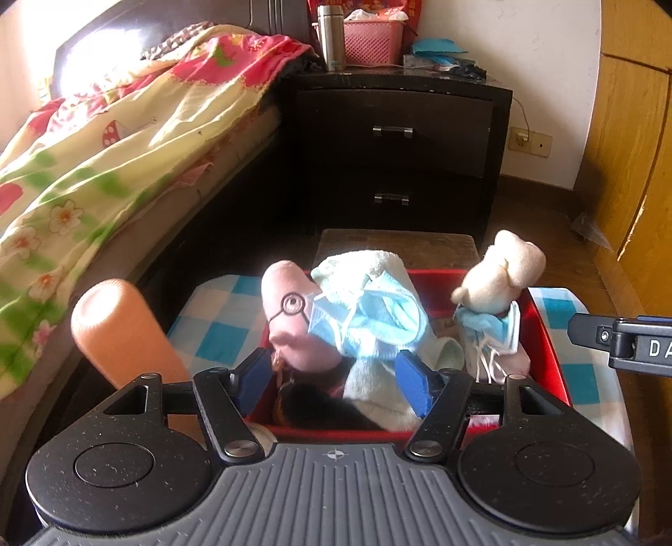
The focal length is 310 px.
how far between the red box located at (550, 349) and the blue mask located at (378, 319)
Tell me briefly. 7.0 inches
From where this photo was taken, how far away is the pink sock located at (290, 319)? Tell me briefly. About 10.3 inches from the camera.
how far away is the pale towel located at (378, 269) from the camera in this shot
Answer in a sentence. It's 11.1 inches away.
Can you tell how far the blue mask located at (378, 319) is from the camera? Tell me briefly. About 9.8 inches.
Work out which of the red box located at (550, 349) and the spot at (248, 255) is closer to the camera. Answer in a sentence. The red box located at (550, 349) is nearer the lens.
What's the range from the camera to the spot at (210, 294)? Tell me briefly. Maybe 16.8 inches.
